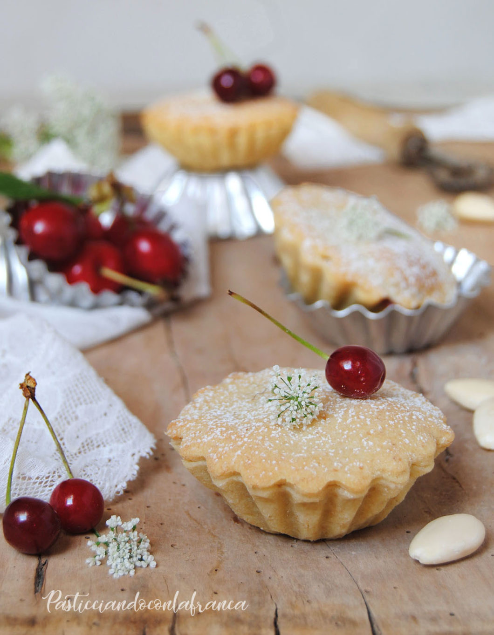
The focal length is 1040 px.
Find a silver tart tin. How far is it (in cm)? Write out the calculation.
Pixel: (398, 317)
Edges: (320, 332), (488, 285)
Span in the image = √((488 − 320)² + (332 − 285)²) = 174 px
Actual span ≈ 6.8 cm
Depth = focal length × actual span / span in the image = 1040 × 6.8 / 174 = 40.6 cm
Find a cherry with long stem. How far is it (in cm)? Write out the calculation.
Pixel: (73, 489)
Edges: (26, 374), (96, 534)
Span in the image = √((96 − 26)² + (534 − 374)²) = 175 px
Actual span ≈ 5.3 cm
Depth = focal length × actual span / span in the image = 1040 × 5.3 / 175 = 31.5 cm
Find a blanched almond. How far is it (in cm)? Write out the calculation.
Pixel: (448, 539)
Edges: (409, 553), (483, 526)
Span in the image = √((483 − 409)² + (553 − 526)²) = 79 px
Actual span ≈ 2.3 cm
Depth = focal length × actual span / span in the image = 1040 × 2.3 / 79 = 30.3 cm
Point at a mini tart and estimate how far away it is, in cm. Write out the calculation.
Pixel: (309, 457)
Edges: (172, 444), (449, 444)
Span in the image = 449 − 172 = 277 px
Actual span ≈ 8.2 cm
Depth = focal length × actual span / span in the image = 1040 × 8.2 / 277 = 30.8 cm
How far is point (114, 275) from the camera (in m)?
0.426
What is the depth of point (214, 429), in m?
0.315
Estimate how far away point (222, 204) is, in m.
0.522
